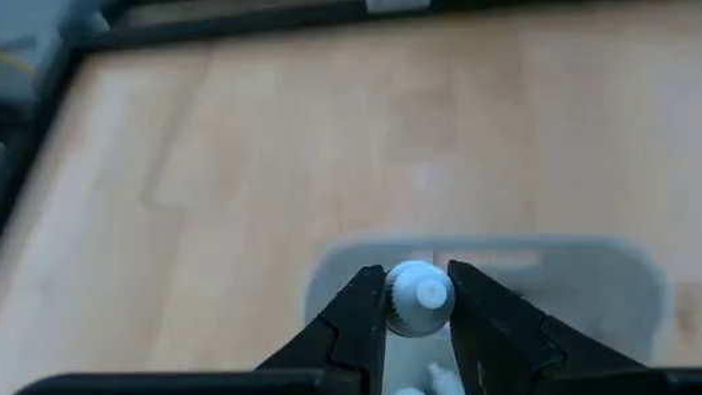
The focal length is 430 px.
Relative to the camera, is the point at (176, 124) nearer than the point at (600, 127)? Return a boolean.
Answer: false
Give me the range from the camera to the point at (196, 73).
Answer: Its depth is about 37 centimeters.
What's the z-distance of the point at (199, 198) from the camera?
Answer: It's about 31 centimeters away.
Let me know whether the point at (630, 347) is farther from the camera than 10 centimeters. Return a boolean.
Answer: true
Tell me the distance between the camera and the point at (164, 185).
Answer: It's roughly 33 centimeters from the lens.
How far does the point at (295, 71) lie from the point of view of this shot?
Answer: Its depth is about 34 centimeters.
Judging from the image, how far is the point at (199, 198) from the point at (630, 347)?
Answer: roughly 27 centimeters
